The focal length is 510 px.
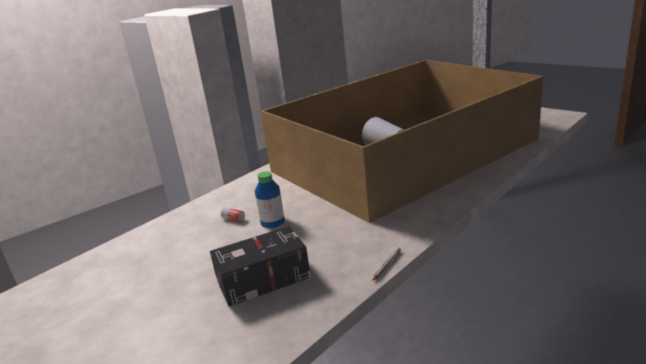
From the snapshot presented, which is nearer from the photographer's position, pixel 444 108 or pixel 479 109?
pixel 479 109

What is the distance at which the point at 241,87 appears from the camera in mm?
2774

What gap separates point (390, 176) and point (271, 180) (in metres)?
0.249

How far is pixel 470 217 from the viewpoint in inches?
42.31

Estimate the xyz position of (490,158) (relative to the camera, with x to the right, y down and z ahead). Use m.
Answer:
(0.413, -0.057, 1.271)

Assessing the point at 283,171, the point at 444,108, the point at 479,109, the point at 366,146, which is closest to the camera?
the point at 366,146

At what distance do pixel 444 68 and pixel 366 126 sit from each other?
1.140 ft

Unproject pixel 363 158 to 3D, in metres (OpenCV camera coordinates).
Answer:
(0.079, -0.046, 1.016)

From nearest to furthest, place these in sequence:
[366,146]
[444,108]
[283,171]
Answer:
1. [366,146]
2. [283,171]
3. [444,108]

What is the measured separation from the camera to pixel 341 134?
1483mm

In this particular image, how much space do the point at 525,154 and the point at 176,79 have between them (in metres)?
1.616

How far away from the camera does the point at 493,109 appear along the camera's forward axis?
122.1cm

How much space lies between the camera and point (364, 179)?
103.6cm

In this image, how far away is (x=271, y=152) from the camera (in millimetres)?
1337

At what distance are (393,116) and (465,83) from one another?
0.231 meters

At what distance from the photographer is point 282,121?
1.233 meters

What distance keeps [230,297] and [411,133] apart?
0.498 meters

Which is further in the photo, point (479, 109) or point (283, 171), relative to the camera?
point (283, 171)

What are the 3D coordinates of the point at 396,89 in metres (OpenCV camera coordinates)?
(0.221, -0.280, 1.560)

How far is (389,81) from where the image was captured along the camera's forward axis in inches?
60.45

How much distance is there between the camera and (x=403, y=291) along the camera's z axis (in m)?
2.247

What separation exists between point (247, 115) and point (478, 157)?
181.5 cm
